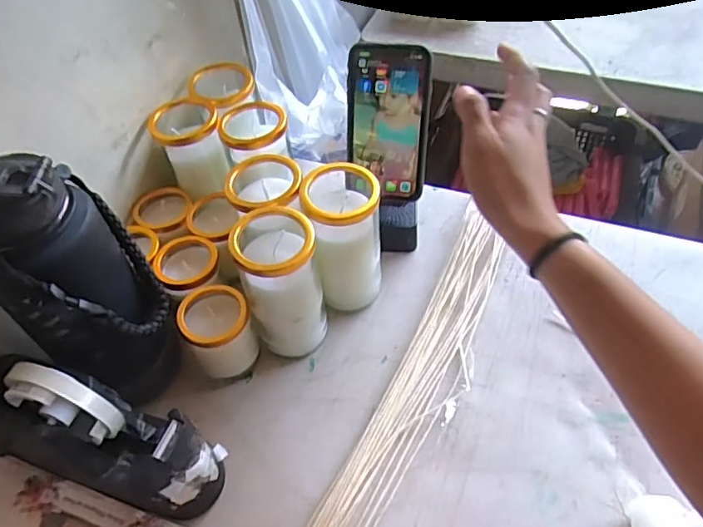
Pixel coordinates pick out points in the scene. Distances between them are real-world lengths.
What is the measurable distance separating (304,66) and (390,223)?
0.769ft

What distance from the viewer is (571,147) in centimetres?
109.0

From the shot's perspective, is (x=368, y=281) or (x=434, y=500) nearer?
(x=434, y=500)

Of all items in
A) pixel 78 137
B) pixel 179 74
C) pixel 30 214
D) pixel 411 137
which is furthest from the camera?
pixel 179 74

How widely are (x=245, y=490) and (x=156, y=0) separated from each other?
18.60 inches

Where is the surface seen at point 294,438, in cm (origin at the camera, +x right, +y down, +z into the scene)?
(-5.0, 15.3, 49.0)

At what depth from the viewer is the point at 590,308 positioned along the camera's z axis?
358 mm

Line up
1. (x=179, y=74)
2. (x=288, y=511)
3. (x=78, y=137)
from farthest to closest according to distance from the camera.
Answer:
(x=179, y=74) > (x=78, y=137) > (x=288, y=511)

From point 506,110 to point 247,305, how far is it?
10.52 inches

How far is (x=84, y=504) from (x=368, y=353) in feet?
0.895

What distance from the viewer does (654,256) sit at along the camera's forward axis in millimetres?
591

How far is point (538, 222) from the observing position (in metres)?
0.377

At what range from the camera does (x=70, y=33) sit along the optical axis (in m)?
0.465

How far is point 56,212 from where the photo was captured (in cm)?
37.5

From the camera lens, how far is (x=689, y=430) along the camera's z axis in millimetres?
320

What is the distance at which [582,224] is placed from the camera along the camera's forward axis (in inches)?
24.76

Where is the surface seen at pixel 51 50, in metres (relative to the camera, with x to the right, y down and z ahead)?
(-0.241, -0.171, 0.452)

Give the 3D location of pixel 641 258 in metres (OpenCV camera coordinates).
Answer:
(0.308, -0.005, 0.591)

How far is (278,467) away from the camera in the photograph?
0.474m

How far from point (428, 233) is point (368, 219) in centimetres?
15.8

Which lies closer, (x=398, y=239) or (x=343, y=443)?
(x=343, y=443)

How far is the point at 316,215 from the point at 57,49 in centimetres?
24.9

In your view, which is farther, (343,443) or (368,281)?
(368,281)
